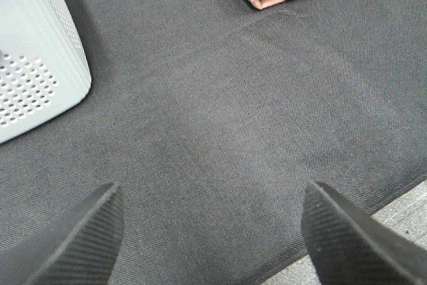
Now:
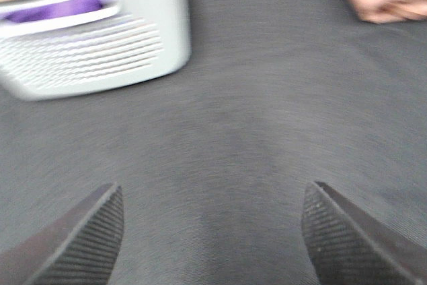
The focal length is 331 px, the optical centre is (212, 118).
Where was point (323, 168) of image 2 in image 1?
[248, 154]
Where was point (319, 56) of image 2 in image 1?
[220, 51]
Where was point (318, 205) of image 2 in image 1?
on the gripper
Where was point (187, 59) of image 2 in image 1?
[90, 86]
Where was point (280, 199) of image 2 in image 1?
[216, 195]
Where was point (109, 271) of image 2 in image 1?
on the gripper
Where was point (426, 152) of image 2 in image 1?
[331, 113]
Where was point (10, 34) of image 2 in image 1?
out of view
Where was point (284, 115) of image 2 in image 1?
[201, 115]
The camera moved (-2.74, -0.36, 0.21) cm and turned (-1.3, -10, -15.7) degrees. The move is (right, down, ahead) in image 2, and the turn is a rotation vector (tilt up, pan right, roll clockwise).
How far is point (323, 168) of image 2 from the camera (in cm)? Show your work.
In image 1: (248, 154)
Lens distortion: small
With the camera's turn undone = (248, 154) rotated by (1.3, 10, 15.7) degrees = (297, 164)
Shift in x = 297 - 323 = -26 px
Pixels from centre = 297 - 212 = 85 px
Depth = (focal length × move right - pixels from centre × move ahead) / shift = (331 × (-2.74) - 85 × 0.21) / (-26) = (-906.94 - 17.85) / (-26) = -924.79 / (-26) = 35.6 cm
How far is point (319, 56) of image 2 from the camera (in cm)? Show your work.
In image 1: (220, 51)
Lens distortion: small
With the camera's turn undone = (220, 51) rotated by (1.3, 10, 15.7) degrees = (298, 54)
Shift in x = 298 - 319 = -21 px
Pixels from centre = 298 - 212 = 86 px
Depth = (focal length × move right - pixels from centre × move ahead) / shift = (331 × (-2.74) - 86 × 0.21) / (-21) = (-906.94 - 18.06) / (-21) = -925 / (-21) = 44.0 cm
